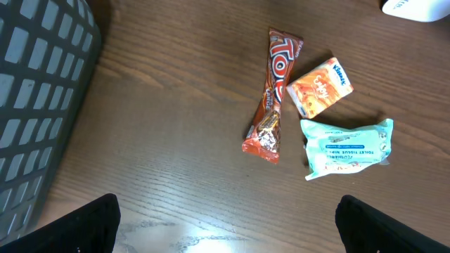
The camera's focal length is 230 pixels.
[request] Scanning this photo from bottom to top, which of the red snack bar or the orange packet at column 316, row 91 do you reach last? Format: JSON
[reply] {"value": "the orange packet"}
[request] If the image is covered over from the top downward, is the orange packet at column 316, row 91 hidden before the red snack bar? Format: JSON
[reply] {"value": "yes"}
